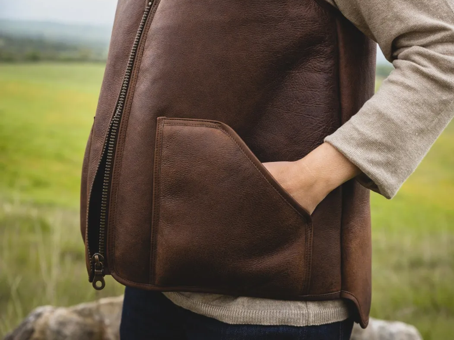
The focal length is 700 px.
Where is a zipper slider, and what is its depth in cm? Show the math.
Location: (97, 272)
Edge pixels: (96, 253), (98, 290)
Apparent size = sqrt((98 - 96)**2 + (290 - 253)**2) = 37 px
Actual size ~ 4.3 cm
Distance = focal length * actual size / apparent size = 700 * 4.3 / 37 = 81.4 cm
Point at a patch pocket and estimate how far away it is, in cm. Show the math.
Location: (223, 216)
Edge pixels: (157, 119), (282, 297)
Apparent size = sqrt((282 - 157)**2 + (297 - 119)**2) = 218 px
Actual size ~ 24.1 cm
Distance = focal length * actual size / apparent size = 700 * 24.1 / 218 = 77.4 cm
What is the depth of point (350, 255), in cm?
83.0
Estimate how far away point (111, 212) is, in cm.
80.4
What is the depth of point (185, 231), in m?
0.77
